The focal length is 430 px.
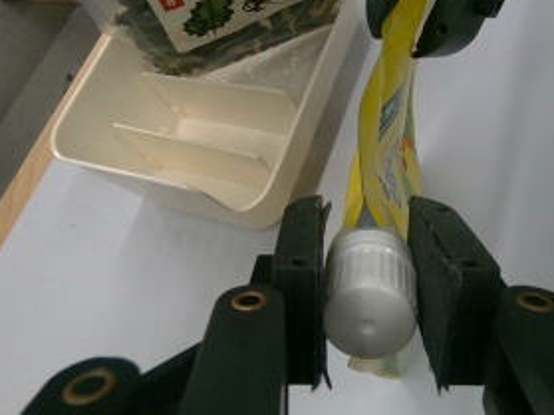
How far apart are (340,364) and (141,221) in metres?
0.194

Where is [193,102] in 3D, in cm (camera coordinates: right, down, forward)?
(-6.4, -8.2, 34.4)

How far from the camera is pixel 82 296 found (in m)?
0.348

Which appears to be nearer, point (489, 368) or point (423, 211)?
point (489, 368)

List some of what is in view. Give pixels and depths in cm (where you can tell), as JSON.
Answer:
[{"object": "white divided bin", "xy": [199, 139]}, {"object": "yellow pouch", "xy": [388, 139], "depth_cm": 12.6}]

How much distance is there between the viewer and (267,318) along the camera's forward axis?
0.069 m

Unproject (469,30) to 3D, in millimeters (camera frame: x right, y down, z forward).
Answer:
(60, -55, 128)

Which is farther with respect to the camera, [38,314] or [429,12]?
[38,314]

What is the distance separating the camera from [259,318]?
0.227ft

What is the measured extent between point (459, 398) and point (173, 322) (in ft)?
0.637

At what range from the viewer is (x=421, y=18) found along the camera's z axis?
127mm

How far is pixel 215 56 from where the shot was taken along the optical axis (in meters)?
0.324

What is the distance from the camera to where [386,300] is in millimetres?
83

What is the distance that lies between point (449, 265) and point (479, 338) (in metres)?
0.014

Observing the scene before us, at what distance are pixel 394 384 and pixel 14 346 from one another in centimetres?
28.9

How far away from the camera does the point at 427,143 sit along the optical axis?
0.300 m

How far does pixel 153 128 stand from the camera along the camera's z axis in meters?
0.353

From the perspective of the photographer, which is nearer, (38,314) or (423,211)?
(423,211)
